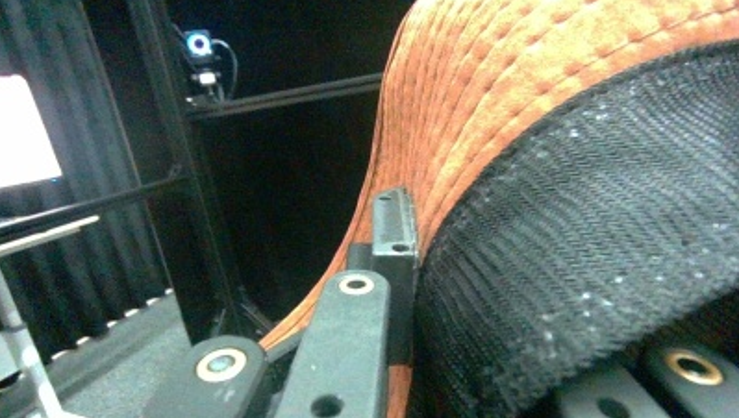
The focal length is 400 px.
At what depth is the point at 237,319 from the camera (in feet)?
4.780

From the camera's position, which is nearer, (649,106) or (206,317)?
(649,106)

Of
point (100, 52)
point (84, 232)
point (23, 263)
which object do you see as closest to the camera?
point (100, 52)

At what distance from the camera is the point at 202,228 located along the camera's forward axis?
1345 millimetres

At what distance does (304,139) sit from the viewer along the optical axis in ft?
4.224

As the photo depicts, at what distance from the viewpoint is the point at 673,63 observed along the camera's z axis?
0.078 m

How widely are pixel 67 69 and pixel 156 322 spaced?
1326 mm

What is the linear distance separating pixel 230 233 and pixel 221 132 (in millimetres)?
364

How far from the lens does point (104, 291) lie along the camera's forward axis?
7.018 ft

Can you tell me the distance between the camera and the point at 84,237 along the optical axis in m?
2.054

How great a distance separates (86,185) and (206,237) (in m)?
1.007

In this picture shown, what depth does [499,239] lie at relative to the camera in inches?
2.98

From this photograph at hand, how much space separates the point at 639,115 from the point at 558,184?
21 millimetres

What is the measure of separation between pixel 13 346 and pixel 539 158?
1.842 metres

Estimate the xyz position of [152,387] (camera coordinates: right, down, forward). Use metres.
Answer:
(-0.856, 0.706, 1.590)

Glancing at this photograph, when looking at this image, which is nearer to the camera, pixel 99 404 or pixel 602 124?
pixel 602 124

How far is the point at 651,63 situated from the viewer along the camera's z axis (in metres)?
0.077

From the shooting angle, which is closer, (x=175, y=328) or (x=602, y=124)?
(x=602, y=124)

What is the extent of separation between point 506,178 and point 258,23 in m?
1.442

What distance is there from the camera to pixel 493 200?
0.263 ft

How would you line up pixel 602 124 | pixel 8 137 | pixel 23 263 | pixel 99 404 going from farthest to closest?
pixel 23 263 → pixel 99 404 → pixel 8 137 → pixel 602 124

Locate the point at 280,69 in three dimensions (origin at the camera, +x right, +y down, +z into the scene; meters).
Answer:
(-0.297, -0.468, 1.348)

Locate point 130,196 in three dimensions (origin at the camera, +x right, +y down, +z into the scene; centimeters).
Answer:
(-72.9, -3.7, 123.3)
